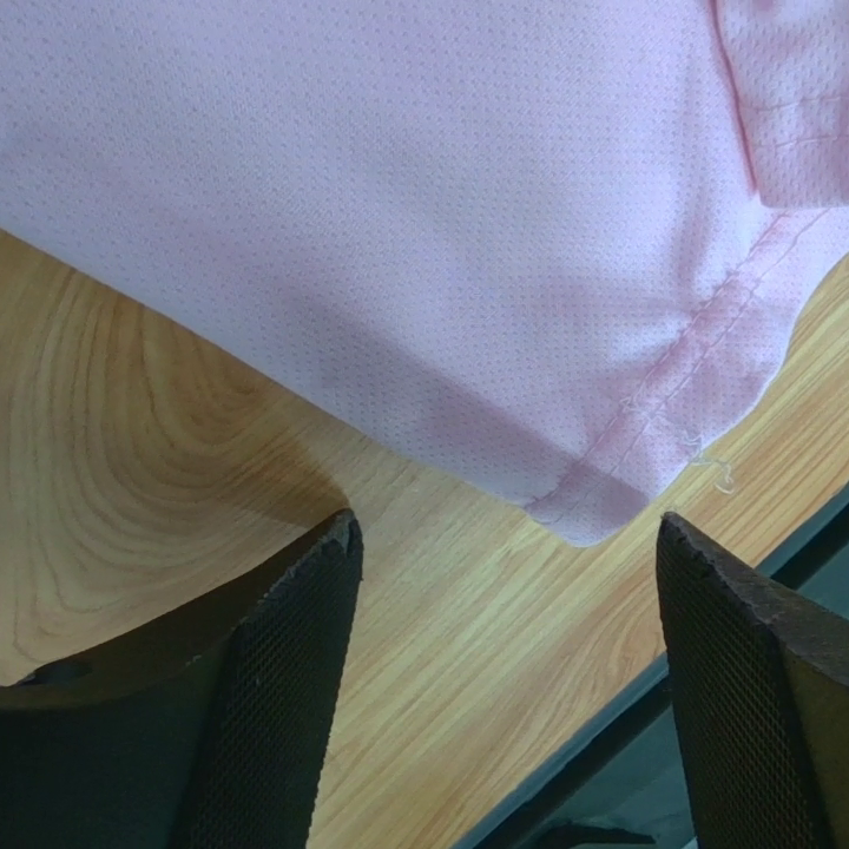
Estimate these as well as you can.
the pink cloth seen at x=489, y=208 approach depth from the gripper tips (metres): 0.02
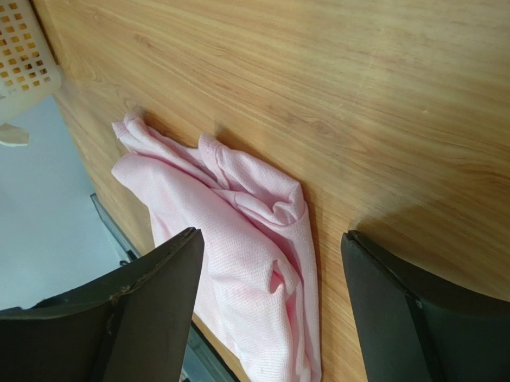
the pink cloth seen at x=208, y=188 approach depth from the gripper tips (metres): 0.05
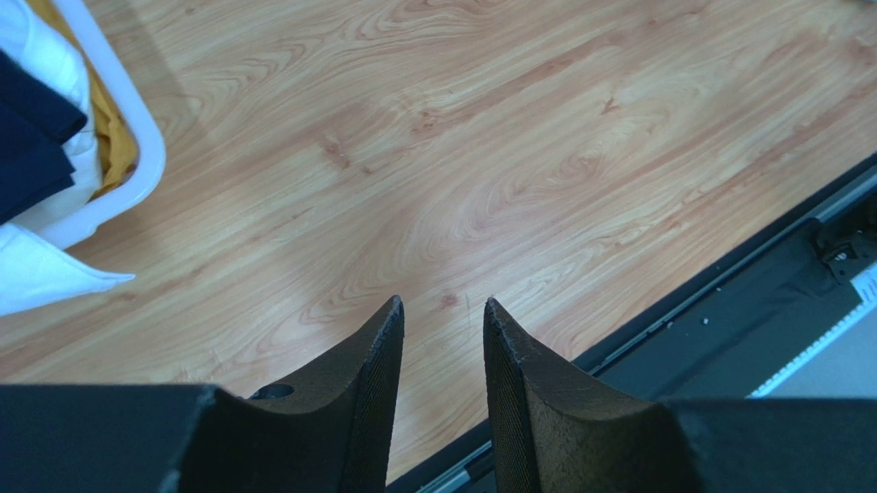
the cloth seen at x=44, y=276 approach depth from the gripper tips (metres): 0.07
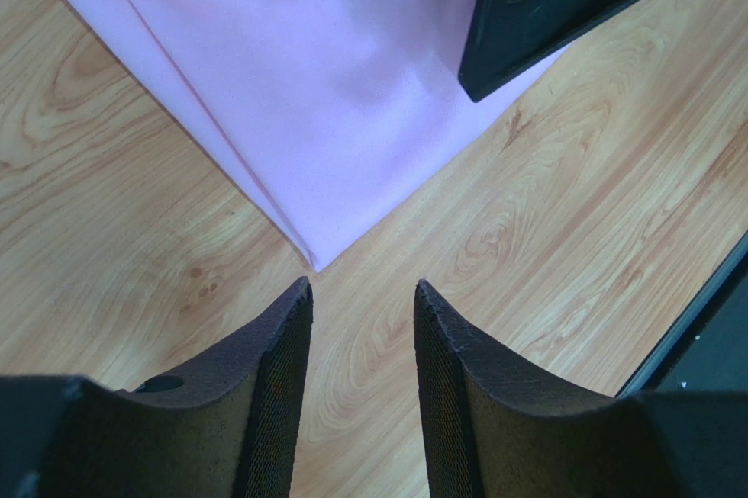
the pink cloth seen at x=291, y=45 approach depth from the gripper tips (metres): 0.14
